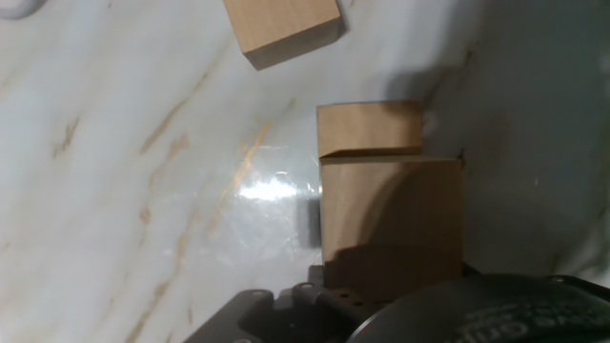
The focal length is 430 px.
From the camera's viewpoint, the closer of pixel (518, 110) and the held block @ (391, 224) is the held block @ (391, 224).
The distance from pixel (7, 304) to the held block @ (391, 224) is 30 centimetres.
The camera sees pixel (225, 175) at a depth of 30 centimetres.
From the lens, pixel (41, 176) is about 30 centimetres away.
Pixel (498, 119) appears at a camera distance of 29 centimetres.
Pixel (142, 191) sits 30 centimetres from the camera.
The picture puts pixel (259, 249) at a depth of 30 centimetres.
